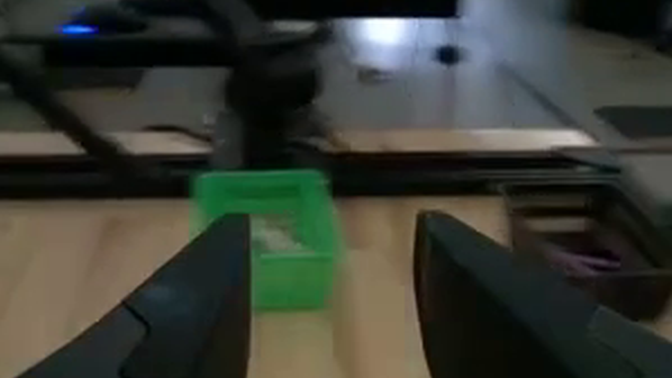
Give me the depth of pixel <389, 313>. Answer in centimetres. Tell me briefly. Pixel <389, 313> is at a depth of 59.2 centimetres.
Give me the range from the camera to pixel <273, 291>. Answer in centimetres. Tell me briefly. Pixel <273, 291> has a depth from the camera of 57.4 centimetres.
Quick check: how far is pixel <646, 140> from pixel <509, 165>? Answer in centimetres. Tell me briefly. The vector from pixel <646, 140> to pixel <509, 165> has a length of 259.4 centimetres.
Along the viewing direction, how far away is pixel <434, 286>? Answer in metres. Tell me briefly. Along the camera's viewing axis, pixel <434, 286> is 0.097 metres out.
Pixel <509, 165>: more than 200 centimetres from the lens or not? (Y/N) N
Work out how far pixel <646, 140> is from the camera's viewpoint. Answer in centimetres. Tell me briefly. Pixel <646, 140> sits 316.1 centimetres from the camera.
